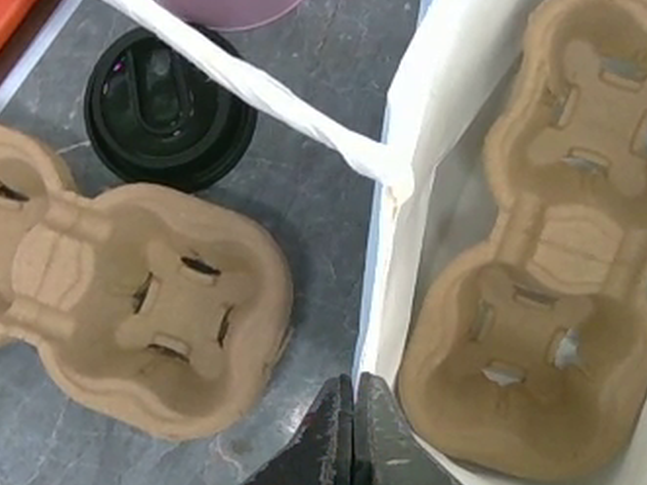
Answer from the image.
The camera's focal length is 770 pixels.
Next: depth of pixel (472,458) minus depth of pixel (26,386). -9.2cm
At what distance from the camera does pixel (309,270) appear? 39.4cm
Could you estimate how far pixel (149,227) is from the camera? 36.3cm
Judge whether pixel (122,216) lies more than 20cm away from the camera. yes
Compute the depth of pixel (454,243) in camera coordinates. 34.1cm
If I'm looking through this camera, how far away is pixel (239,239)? 34.4cm
